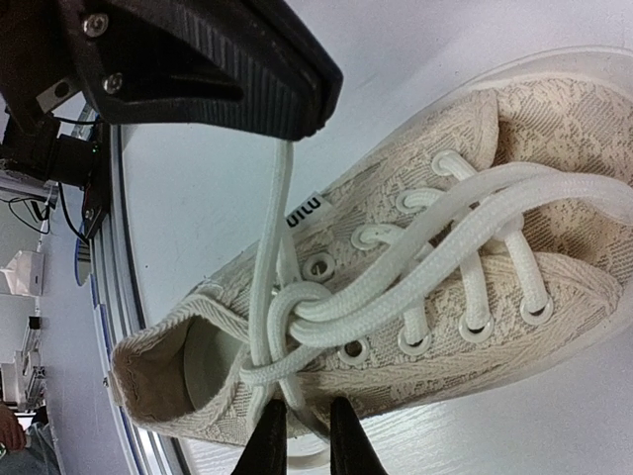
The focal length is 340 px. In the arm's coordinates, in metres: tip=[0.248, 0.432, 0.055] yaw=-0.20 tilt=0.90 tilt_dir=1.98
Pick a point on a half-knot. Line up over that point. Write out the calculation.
Half-knot: pixel (292, 308)
Where the gripper would land: (316, 409)
Gap right in the picture ≈ 0.006 m, after correcting for the viewing angle (in raw pixels, the point is left of the landing spot)
Gap up in the picture ≈ 0.030 m
Picture right, in the arm's axes = (cos(yaw), sin(yaw)) = (cos(-0.20), sin(-0.20)) = (0.980, -0.199)
Picture up, in the arm's axes = (-sin(yaw), cos(yaw)) = (0.199, 0.980)
Move = gap right × picture right + gap up × picture up = 0.006 × (0.980, -0.199) + 0.030 × (0.199, 0.980) = (0.012, 0.028) m
New position = tip + move = (0.248, 0.432) + (0.012, 0.028) = (0.260, 0.460) m
Distance to move = √(0.012² + 0.028²) = 0.030 m
Lined up already (within 0.02 m)? 0.030 ≥ 0.02, so no
